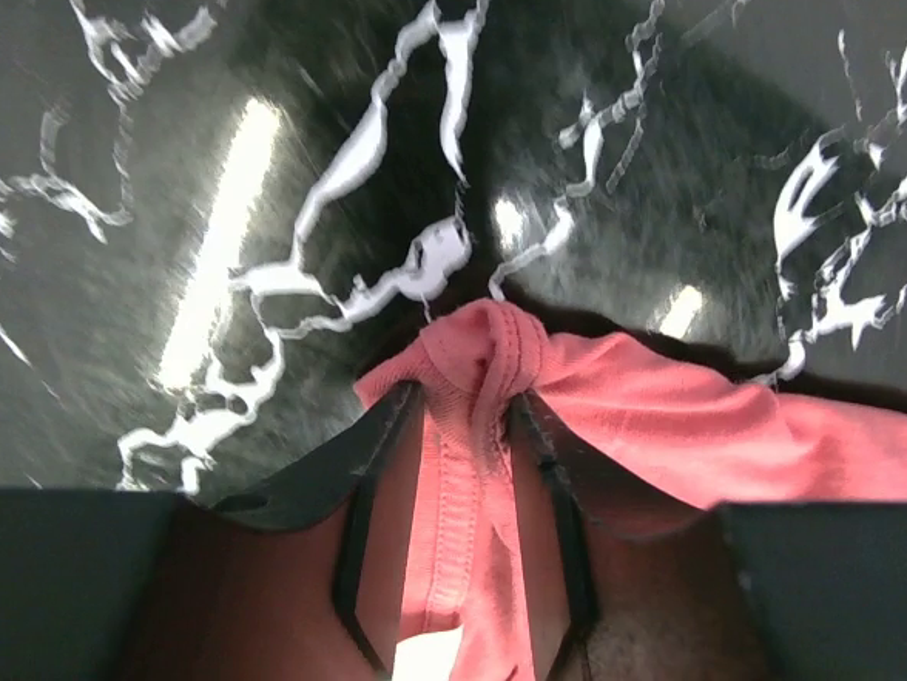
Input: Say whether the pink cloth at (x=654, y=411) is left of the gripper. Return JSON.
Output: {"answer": false}
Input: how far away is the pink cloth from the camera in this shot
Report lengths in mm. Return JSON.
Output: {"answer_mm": 153}
